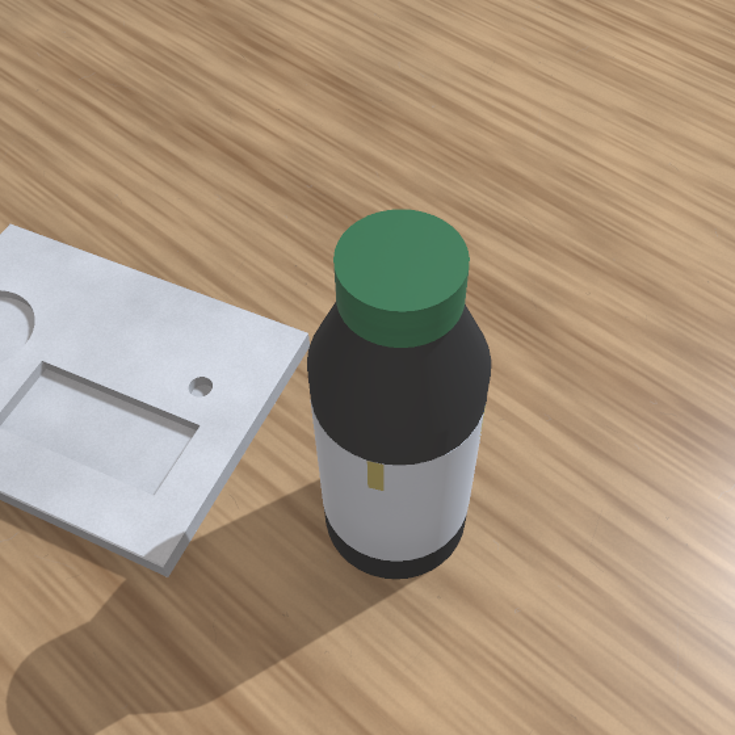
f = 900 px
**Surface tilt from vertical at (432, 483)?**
0°

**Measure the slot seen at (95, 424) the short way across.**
3 cm

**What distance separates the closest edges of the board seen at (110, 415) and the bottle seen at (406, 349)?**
3 cm

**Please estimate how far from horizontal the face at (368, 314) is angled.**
90°

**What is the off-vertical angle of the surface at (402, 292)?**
90°

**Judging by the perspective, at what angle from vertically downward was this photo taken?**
35°

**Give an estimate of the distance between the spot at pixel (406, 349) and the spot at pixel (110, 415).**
16 cm

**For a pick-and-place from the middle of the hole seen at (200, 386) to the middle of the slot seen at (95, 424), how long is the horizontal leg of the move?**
4 cm

